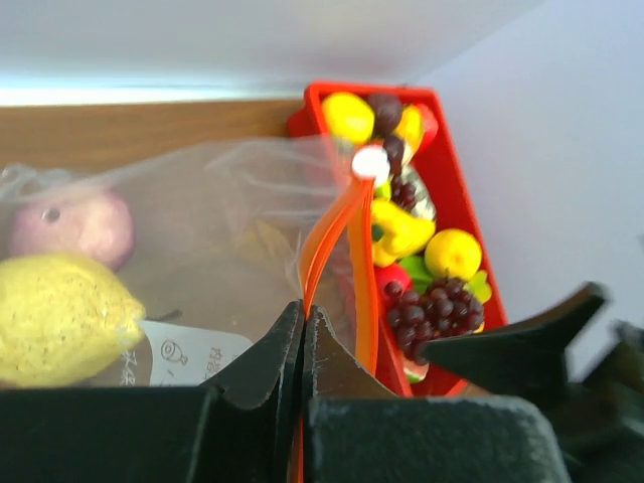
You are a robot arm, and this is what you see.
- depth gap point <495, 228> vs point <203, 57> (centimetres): 29.5
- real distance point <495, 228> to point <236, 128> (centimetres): 49.3
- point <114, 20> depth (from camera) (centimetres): 31.4
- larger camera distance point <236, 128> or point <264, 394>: point <236, 128>
